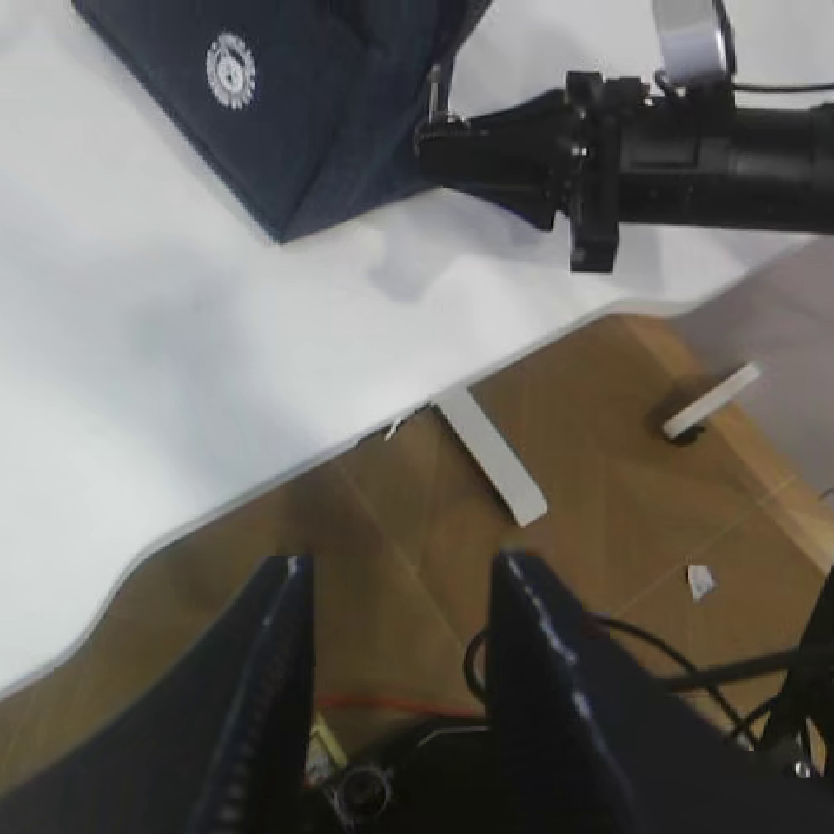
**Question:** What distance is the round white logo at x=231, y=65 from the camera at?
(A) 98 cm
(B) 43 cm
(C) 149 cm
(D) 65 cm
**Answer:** B

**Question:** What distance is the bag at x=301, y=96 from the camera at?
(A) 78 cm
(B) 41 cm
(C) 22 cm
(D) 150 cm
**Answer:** B

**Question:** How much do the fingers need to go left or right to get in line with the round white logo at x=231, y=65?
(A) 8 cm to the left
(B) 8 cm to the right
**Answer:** A

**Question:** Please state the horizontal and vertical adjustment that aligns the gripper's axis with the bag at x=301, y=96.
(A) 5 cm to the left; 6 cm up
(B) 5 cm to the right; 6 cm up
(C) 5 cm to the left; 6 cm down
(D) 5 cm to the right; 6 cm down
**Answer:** A

